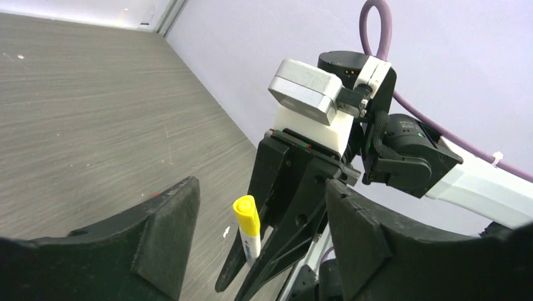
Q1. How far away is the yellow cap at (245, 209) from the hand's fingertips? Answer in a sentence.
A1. Measured at the fingertips, my distance to the yellow cap at (245, 209) is 1.6 cm.

